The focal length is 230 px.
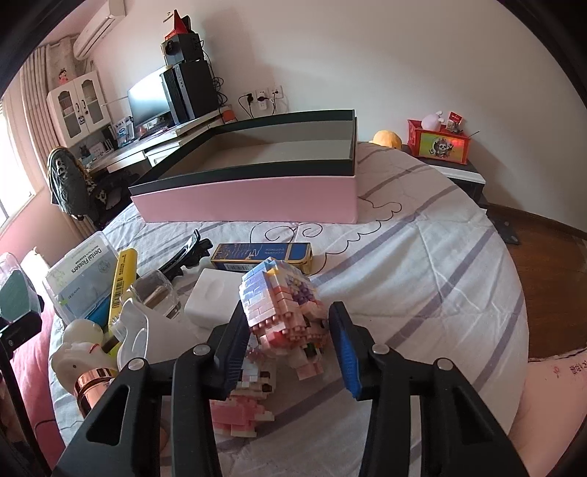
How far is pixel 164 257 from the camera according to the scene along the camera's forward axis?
0.208 m

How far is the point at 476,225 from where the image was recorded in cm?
15.9

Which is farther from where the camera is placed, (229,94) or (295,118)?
(229,94)

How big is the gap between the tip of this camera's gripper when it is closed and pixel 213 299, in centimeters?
5.1

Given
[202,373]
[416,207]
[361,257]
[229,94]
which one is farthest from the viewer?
[229,94]

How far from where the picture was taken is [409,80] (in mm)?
837

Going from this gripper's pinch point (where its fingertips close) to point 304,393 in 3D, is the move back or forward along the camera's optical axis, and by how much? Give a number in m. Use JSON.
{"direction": "back", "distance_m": 0.028}

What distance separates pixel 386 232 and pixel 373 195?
0.059 metres

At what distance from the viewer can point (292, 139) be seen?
37.2 cm

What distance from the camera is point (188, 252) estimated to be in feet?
0.583

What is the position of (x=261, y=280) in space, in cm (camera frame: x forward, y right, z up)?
(10.8, -1.3, -1.4)

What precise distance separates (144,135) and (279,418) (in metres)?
1.948

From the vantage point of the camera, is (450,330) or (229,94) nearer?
(450,330)

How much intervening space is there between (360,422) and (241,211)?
19.9 cm

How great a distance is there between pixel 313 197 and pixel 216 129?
1.074 ft

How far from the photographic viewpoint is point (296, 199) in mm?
191

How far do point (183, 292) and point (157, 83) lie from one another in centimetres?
168.3

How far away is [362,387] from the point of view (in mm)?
61

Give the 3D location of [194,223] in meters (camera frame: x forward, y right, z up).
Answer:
(0.244, -0.108, 0.032)

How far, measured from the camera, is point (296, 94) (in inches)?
43.46

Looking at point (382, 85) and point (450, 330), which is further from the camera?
point (382, 85)

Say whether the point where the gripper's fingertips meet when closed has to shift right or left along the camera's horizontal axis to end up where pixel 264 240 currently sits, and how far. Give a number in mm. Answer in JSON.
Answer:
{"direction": "left", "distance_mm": 22}

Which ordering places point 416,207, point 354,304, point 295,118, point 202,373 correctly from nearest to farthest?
point 202,373 < point 354,304 < point 416,207 < point 295,118

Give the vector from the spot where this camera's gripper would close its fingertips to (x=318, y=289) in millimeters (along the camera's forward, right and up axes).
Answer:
(20, 19, 11)

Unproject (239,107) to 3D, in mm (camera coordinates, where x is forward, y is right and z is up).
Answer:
(1227, -322, 933)

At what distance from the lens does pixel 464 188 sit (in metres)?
0.839

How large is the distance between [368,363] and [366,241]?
0.119 m
